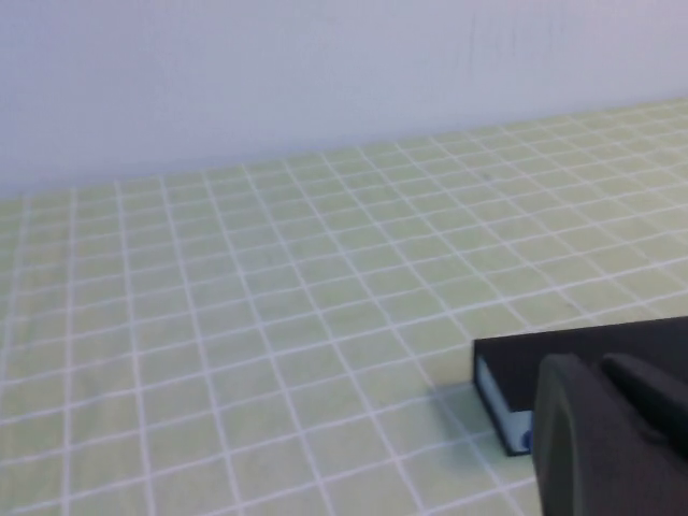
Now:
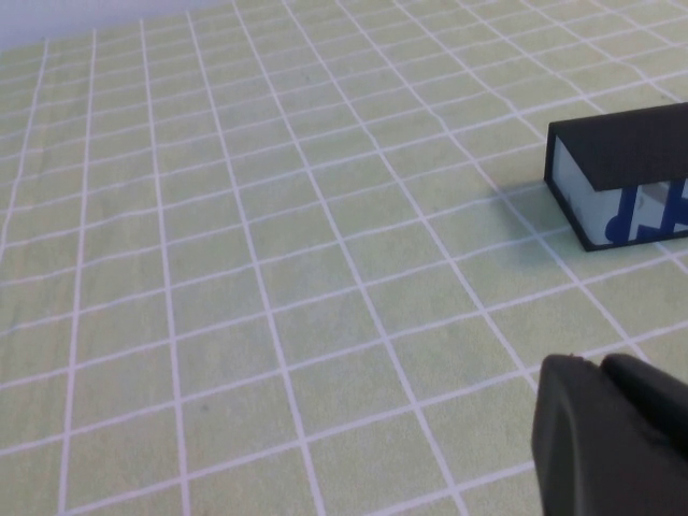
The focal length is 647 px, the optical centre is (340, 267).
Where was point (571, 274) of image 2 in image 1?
[495, 479]
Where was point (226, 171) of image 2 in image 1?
[199, 353]
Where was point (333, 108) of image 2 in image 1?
[294, 292]
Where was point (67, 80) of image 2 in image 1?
[47, 242]
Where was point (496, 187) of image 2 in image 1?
[432, 385]
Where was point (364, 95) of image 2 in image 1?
[321, 281]
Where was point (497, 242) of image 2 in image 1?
[433, 441]
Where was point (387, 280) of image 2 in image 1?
[342, 475]
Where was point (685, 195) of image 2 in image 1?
hidden
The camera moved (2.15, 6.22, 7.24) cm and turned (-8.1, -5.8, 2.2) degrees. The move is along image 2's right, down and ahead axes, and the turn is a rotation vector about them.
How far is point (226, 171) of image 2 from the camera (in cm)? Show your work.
Same point in image 1: (199, 353)
Lens distortion: small
Corrected for the turn = (199, 353) rotated by (8.1, 5.8, -2.2) degrees = (269, 264)
Disparity in y = 264 − 171 = 93 px
Pixels from centre = 264 − 267 = -3 px
Depth = (focal length × move down − pixels from centre × move ahead) ÷ disparity = (647 × 6.22 − (-3) × 7.24) ÷ 93 = (4024.34 − (-21.72)) ÷ 93 = 4046.06 ÷ 93 = 43.5 cm
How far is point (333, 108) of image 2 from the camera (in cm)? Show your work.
Same point in image 1: (294, 292)
Lens distortion: small
Corrected for the turn = (294, 292) rotated by (8.1, 5.8, -2.2) degrees = (359, 201)
Disparity in y = 201 − 108 = 93 px
Pixels from centre = 201 − 267 = -66 px
Depth = (focal length × move down − pixels from centre × move ahead) ÷ disparity = (647 × 6.22 − (-66) × 7.24) ÷ 93 = (4024.34 − (-477.84)) ÷ 93 = 4502.18 ÷ 93 = 48.4 cm
